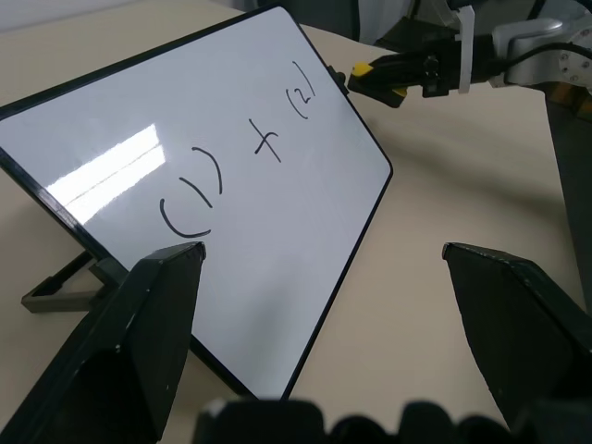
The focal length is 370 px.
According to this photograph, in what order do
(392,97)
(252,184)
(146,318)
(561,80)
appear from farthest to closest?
(392,97), (561,80), (252,184), (146,318)

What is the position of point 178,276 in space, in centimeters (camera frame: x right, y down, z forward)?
(-2.7, 1.2, 8.2)

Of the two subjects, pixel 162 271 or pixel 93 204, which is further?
pixel 93 204

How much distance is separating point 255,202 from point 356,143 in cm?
14.4

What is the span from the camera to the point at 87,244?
159 mm

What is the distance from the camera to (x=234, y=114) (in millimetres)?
244

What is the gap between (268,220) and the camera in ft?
0.782

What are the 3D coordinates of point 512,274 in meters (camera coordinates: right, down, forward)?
(0.043, 0.010, 0.073)

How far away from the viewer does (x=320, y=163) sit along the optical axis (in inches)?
11.58

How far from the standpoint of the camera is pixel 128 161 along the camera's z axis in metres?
0.182

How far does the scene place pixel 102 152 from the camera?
0.570 ft

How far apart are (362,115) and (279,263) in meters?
0.276

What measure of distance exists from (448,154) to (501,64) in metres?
0.104

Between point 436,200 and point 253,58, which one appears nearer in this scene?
point 253,58

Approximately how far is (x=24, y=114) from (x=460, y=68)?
350mm

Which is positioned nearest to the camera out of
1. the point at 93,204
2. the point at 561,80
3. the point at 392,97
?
the point at 93,204

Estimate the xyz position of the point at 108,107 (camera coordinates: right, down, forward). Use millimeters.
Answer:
(-94, -58, 182)

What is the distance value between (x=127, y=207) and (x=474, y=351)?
0.515ft

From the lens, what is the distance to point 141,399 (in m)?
0.063

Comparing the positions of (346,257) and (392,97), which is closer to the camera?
(346,257)

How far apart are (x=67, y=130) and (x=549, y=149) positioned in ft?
1.686

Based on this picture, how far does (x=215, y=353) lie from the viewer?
0.611 feet

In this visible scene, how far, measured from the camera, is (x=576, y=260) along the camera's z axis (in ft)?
1.051
